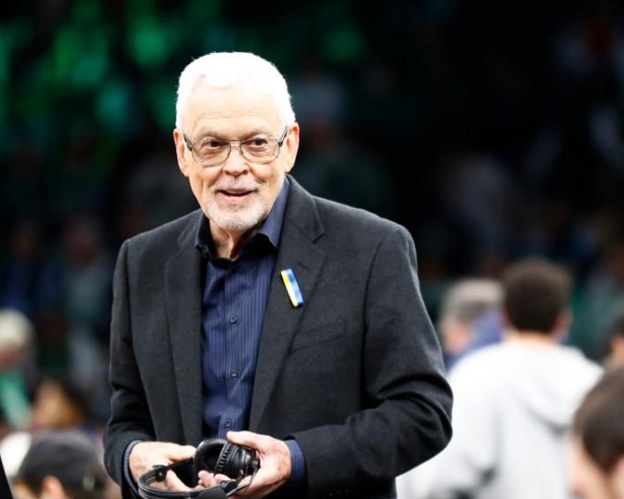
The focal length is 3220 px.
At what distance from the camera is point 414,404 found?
23.7 ft

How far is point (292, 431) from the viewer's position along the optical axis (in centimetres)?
722

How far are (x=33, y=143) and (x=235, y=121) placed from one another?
18.6m

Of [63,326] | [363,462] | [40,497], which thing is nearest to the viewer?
[363,462]

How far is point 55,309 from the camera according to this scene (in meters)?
24.1

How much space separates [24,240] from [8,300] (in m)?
0.48

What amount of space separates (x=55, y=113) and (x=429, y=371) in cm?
1853

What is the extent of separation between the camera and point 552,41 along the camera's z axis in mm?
24794

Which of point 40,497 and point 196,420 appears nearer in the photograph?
point 196,420

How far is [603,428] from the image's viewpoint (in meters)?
4.79

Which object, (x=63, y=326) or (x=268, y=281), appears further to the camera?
(x=63, y=326)

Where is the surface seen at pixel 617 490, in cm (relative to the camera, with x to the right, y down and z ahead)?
(45, 36, 475)

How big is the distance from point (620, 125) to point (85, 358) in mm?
4325

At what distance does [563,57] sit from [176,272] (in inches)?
662

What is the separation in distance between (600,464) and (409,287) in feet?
8.43

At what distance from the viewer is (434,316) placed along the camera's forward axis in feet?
74.2

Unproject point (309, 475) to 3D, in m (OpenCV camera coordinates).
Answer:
(0.00, 0.49, 7.01)

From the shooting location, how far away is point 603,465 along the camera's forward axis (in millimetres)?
4783

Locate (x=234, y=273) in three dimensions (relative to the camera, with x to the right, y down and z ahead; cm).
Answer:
(-18, 6, 757)

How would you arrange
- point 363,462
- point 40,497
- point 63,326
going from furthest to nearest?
point 63,326
point 40,497
point 363,462

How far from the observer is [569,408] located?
1173 centimetres

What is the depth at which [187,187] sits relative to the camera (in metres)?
23.9
